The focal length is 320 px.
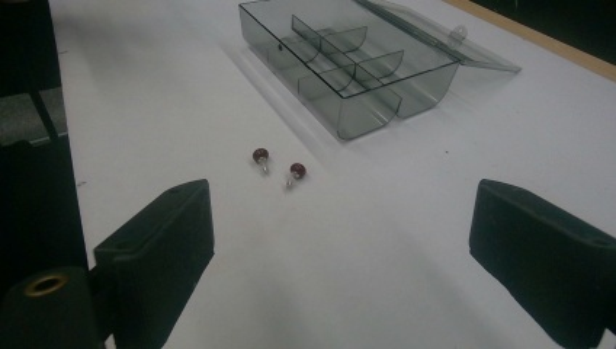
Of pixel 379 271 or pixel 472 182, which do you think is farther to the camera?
pixel 472 182

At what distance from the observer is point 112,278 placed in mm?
58

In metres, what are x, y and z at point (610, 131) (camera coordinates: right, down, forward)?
(0.277, -0.039, 0.287)

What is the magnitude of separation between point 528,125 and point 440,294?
0.200 m

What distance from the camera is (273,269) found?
0.176 m

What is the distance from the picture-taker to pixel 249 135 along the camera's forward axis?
9.86 inches

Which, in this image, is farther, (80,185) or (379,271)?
(80,185)

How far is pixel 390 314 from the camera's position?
0.538 feet

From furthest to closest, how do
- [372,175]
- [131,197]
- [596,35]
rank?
[596,35] > [372,175] > [131,197]

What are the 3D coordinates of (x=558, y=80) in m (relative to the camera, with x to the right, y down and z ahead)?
(0.273, -0.102, 0.340)

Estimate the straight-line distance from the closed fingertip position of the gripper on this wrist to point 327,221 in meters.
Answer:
0.092

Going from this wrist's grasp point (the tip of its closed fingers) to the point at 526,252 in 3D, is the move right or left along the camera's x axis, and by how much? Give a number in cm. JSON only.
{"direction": "right", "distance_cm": 4.4}

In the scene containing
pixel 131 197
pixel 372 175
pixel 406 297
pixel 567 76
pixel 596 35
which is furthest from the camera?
pixel 596 35

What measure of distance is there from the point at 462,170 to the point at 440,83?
0.260ft

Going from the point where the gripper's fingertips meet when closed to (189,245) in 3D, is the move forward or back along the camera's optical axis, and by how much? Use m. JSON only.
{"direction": "back", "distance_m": 0.035}

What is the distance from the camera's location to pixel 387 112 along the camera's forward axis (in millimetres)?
253

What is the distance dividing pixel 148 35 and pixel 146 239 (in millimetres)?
369

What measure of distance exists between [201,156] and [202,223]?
15.8cm

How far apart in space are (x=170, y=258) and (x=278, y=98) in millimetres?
235

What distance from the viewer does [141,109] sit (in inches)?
10.42

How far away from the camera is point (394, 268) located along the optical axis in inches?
7.15

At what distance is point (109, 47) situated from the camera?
1.089ft

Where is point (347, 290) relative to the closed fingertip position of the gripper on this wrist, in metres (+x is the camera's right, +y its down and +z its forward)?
(0.013, 0.056, 0.059)

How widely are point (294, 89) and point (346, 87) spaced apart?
5.1cm

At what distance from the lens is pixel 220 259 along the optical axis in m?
0.178

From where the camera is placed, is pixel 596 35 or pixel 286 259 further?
pixel 596 35

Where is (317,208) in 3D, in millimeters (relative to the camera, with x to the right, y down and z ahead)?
(6, 22, 207)
